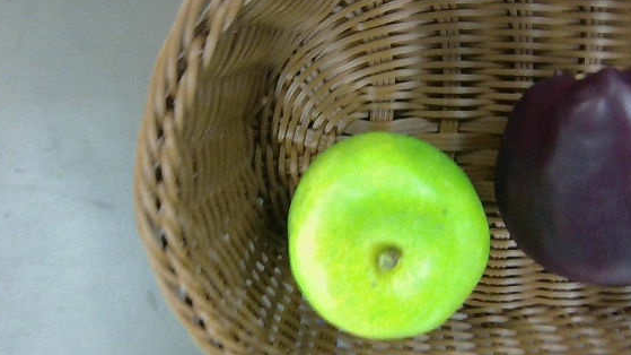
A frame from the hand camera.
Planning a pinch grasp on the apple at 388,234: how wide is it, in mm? Best guess: 78 mm.
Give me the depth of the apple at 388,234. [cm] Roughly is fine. Somewhere near 19 cm.
